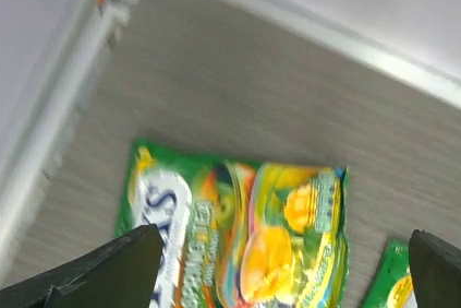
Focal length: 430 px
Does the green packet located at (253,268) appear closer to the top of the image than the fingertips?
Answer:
No.
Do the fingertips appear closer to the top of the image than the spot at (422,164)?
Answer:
No.
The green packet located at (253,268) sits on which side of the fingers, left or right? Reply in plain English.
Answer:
Left, I think.
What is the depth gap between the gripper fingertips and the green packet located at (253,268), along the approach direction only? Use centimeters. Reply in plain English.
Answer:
5.5 cm from the fingertips.
